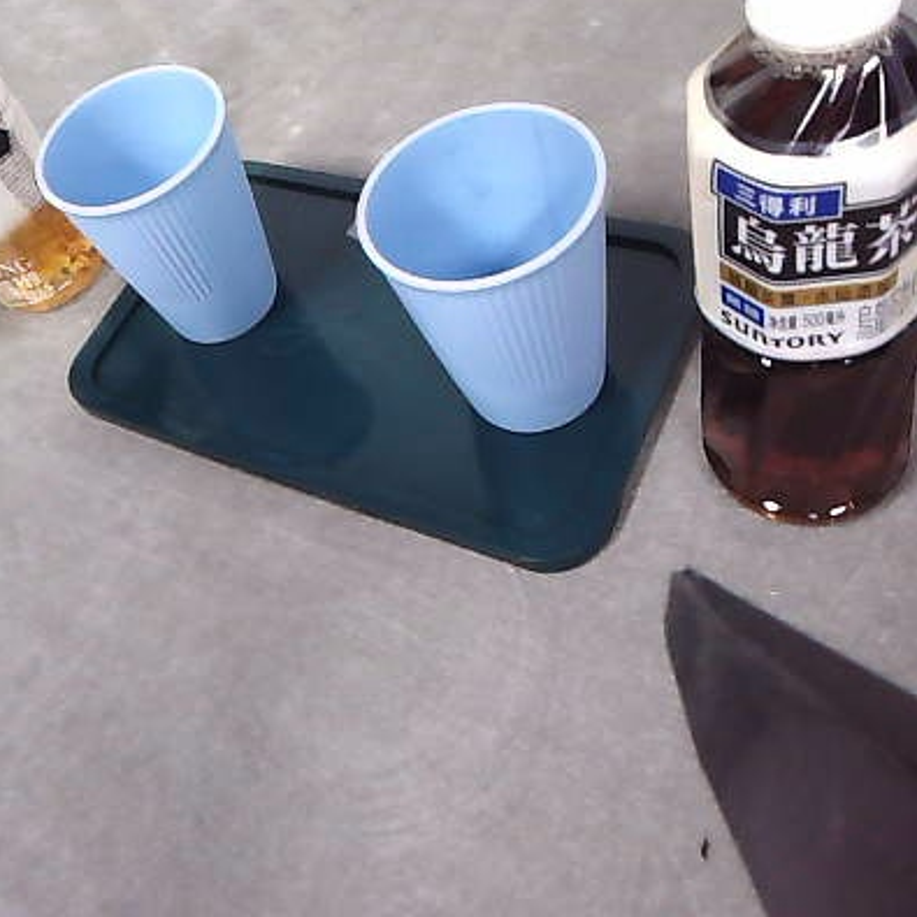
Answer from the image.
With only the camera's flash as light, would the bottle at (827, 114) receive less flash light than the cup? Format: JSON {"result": "no"}
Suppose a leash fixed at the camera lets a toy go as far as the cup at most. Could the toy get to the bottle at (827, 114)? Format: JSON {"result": "yes"}
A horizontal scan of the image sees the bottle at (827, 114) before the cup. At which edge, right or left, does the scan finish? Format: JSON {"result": "left"}
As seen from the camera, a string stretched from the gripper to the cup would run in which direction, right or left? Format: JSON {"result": "right"}
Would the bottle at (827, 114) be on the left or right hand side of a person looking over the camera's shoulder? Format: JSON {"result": "right"}
